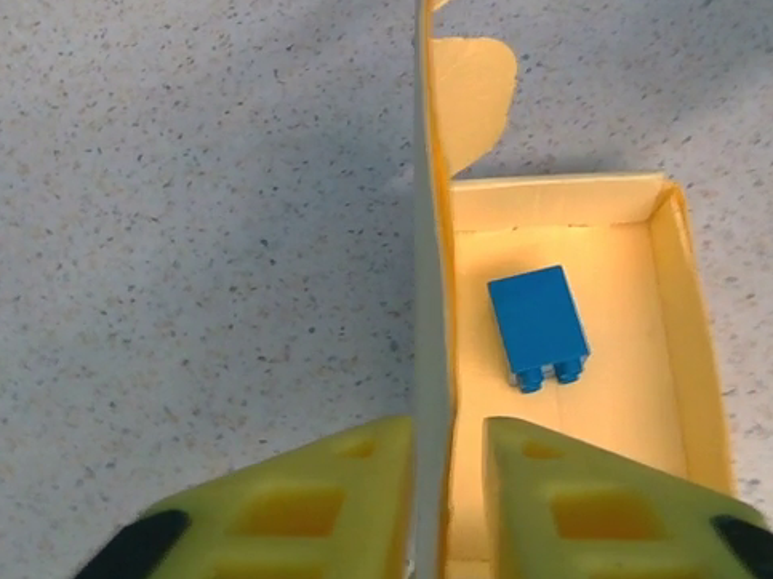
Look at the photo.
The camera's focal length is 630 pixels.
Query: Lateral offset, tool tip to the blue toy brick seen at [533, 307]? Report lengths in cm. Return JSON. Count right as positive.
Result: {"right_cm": 3.4}
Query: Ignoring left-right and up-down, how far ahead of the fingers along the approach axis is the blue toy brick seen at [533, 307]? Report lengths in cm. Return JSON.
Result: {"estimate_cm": 14.0}
